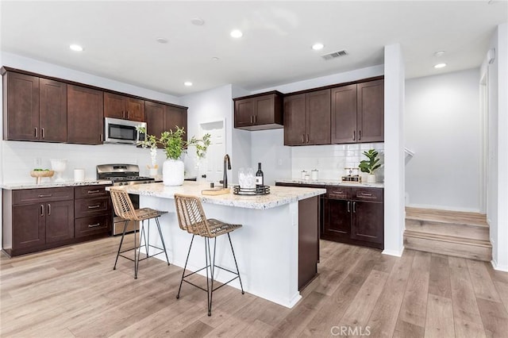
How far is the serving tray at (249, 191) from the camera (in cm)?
233.6
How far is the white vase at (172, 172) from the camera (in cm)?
323.4
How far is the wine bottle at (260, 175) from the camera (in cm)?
254.7
